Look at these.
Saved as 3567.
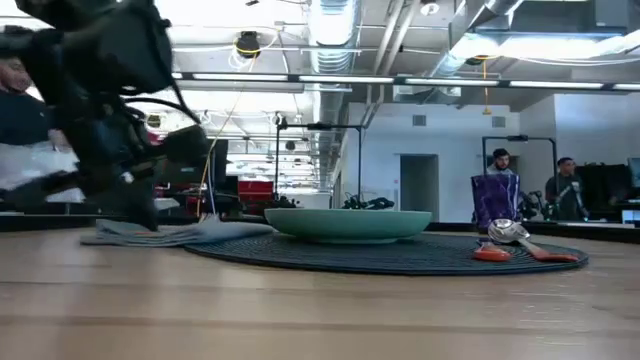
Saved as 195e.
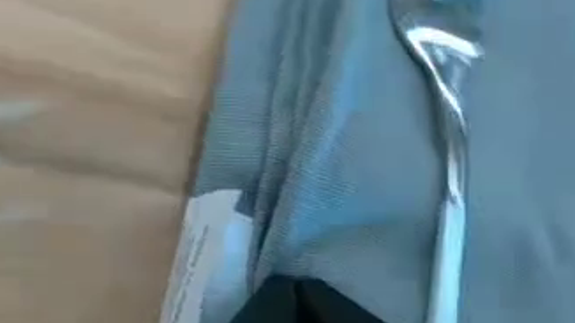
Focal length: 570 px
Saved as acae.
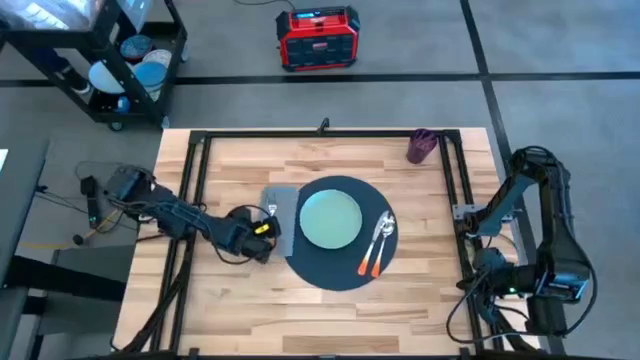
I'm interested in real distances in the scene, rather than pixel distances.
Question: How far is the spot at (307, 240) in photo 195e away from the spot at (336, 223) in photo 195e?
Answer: 0.7 cm

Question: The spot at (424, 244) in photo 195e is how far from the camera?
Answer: 12.5 cm

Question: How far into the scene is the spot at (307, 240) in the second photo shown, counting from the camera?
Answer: 11.4 cm

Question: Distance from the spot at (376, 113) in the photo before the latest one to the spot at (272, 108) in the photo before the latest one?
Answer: 2.2 cm

